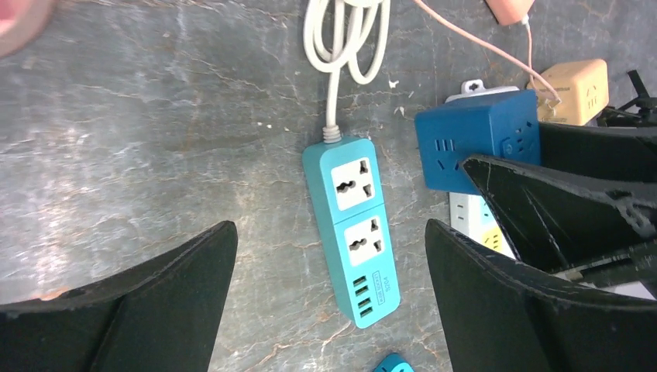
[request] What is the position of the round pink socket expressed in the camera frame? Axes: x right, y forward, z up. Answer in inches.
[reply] (-5.9, 6.4, 3.1)
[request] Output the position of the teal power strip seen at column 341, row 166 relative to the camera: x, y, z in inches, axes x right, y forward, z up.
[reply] (0.2, 9.7, 0.6)
